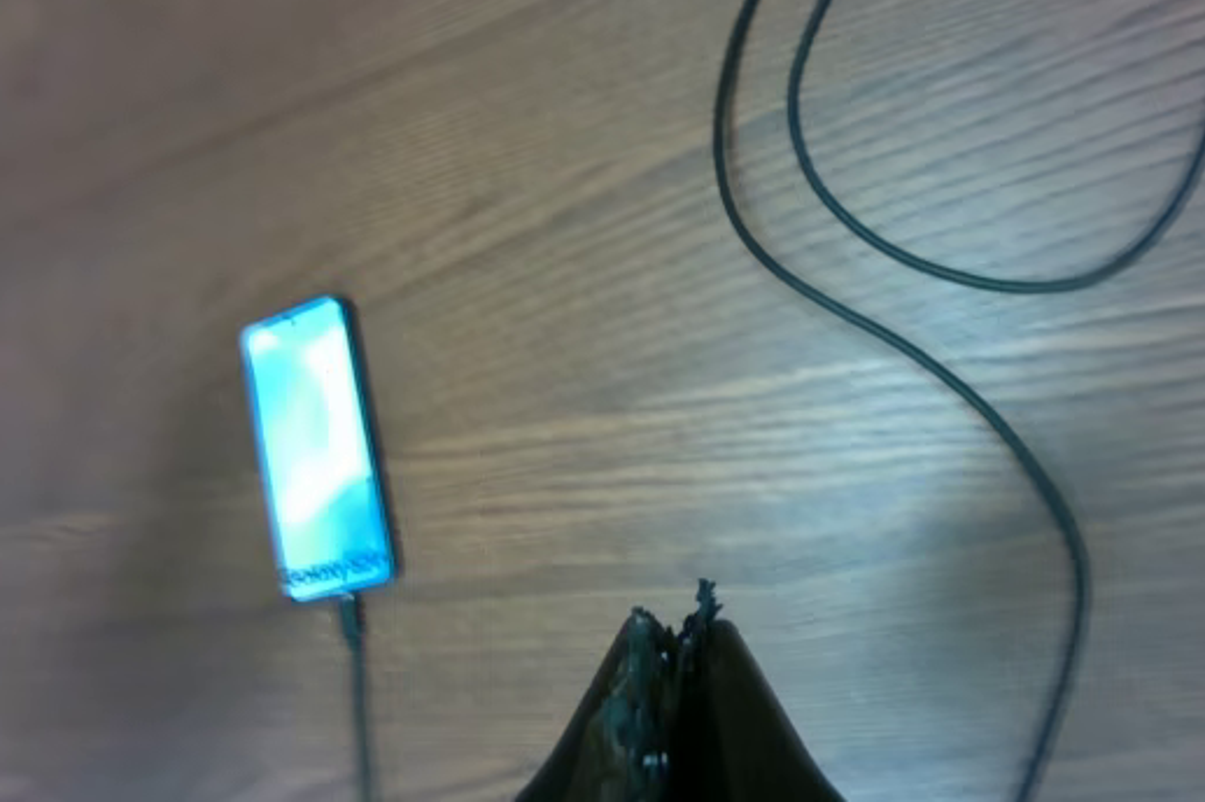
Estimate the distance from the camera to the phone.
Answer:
That's 415 mm.
